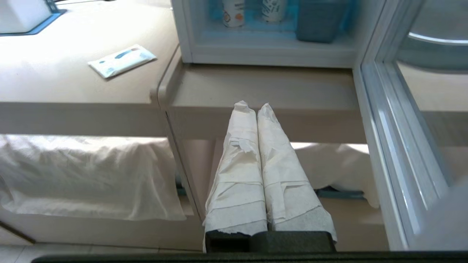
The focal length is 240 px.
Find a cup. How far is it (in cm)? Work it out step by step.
Location: (233, 12)
Edge pixels: (223, 13), (244, 13)
Size in the image = 244 - 223 = 21 px
True size: about 4.3 cm
Depth = focal length * true size / size in the image = 240 * 4.3 / 21 = 49.1 cm
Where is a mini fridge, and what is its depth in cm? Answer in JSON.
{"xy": [270, 55], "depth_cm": 47.2}
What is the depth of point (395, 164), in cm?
25.5
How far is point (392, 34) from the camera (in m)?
0.348
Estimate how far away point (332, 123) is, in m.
0.438
